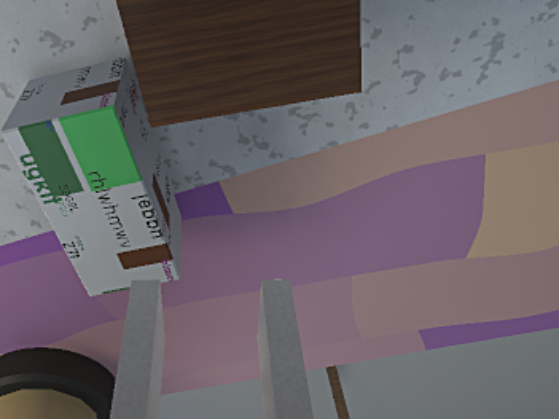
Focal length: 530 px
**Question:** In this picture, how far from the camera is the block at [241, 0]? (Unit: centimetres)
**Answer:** Looks like 14.4 cm.

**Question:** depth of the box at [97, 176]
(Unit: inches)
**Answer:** Approximately 7.4 in.

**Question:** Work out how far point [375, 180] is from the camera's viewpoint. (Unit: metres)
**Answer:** Estimated at 0.264 m.

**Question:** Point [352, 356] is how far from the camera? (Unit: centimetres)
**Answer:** 35.3 cm.

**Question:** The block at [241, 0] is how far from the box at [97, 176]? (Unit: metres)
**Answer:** Estimated: 0.086 m.

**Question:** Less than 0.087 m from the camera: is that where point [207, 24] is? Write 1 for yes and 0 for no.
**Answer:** 0

